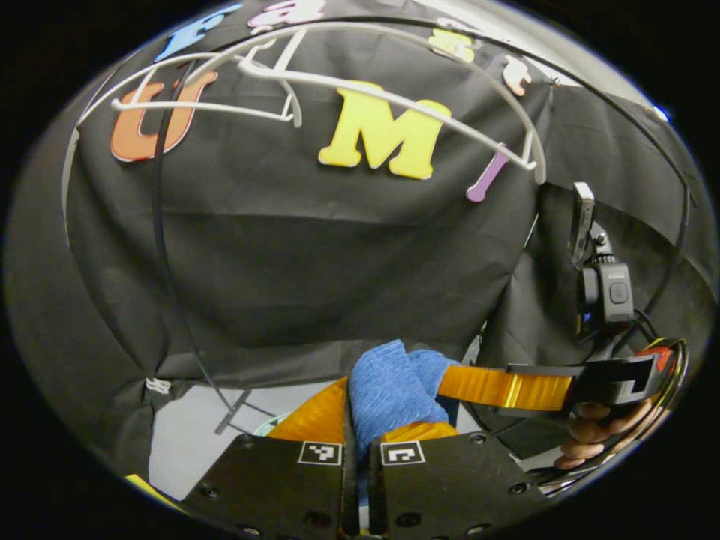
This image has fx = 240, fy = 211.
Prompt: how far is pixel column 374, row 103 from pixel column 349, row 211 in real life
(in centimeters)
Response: Around 34.9 cm.

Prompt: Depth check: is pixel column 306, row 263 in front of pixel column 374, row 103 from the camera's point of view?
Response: No.

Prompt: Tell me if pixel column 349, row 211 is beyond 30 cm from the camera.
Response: Yes.

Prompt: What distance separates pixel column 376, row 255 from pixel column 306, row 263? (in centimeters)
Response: Around 22.3 cm.

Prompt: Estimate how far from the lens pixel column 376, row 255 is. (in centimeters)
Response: Around 75.8 cm.

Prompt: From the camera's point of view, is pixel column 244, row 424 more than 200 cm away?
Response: No.

